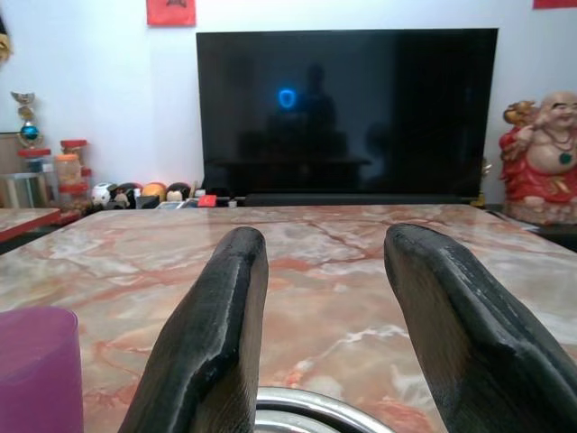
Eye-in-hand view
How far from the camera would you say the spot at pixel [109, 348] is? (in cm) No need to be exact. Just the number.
32
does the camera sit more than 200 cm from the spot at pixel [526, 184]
No
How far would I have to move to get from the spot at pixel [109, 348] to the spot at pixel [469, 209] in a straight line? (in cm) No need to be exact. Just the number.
75
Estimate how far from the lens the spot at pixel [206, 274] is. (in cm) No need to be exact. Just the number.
7
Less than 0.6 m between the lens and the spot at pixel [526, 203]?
No
